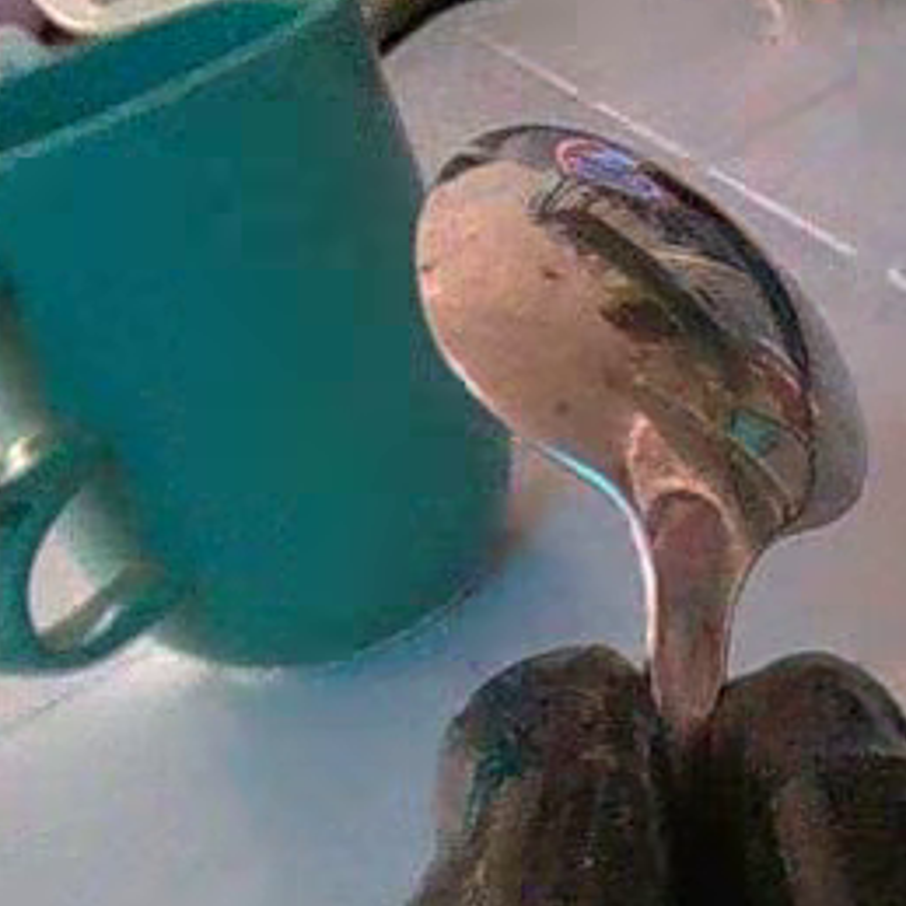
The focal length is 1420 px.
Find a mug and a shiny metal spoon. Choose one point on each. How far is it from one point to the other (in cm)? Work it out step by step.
Mug: at (148, 250), depth: about 18.2 cm
Shiny metal spoon: at (599, 302), depth: about 12.4 cm
Difference in the image plane: about 6.2 cm
Depth difference = 18.2 - 12.4 = 5.8 cm
Distance = sqrt(difference in the image plane^2 + depth difference^2) = sqrt(6.2^2 + 5.8^2) = 8.5 cm
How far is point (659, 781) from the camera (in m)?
0.078
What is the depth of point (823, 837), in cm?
7.1
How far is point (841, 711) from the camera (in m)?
0.085
